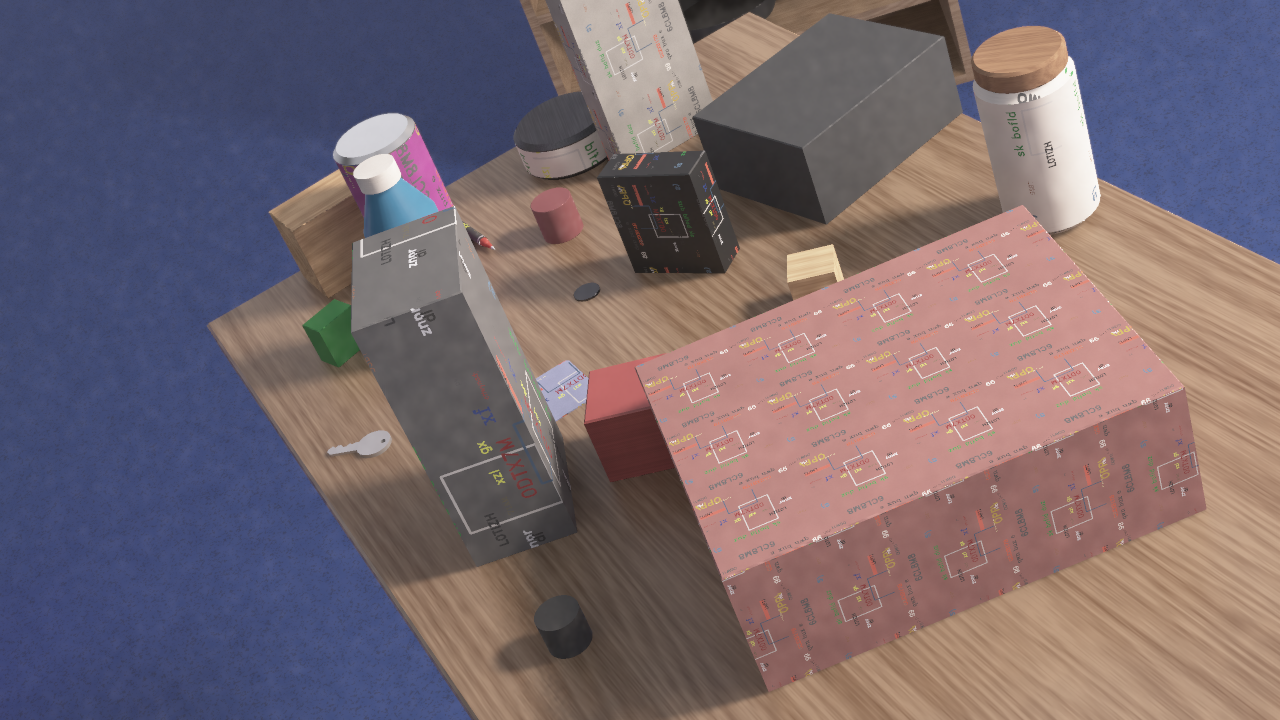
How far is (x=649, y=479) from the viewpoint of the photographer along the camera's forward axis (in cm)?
106.5

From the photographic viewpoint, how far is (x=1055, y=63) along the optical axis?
3.459 ft

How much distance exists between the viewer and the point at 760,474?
90.0 cm

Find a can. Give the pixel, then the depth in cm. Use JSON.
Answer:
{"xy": [559, 139], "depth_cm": 137.3}

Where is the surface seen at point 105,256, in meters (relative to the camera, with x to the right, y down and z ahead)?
(-1.115, -0.216, 3.584)

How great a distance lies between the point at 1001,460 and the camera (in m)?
0.850

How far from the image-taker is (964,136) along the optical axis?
1.251m

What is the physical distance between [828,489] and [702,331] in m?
0.311

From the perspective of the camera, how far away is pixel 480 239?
1.347 m

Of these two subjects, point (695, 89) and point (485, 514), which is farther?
point (695, 89)

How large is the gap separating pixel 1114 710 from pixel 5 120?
408.8 centimetres

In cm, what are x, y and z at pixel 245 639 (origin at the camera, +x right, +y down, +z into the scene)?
(-56.6, 40.1, 246.6)

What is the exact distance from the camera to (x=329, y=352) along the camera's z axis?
1.274 meters

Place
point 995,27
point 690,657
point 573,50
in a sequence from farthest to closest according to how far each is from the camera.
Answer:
point 995,27, point 573,50, point 690,657

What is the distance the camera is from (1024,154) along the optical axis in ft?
3.558

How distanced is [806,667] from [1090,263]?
1.167 ft

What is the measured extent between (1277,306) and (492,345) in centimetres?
45.7

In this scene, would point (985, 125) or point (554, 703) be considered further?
point (985, 125)
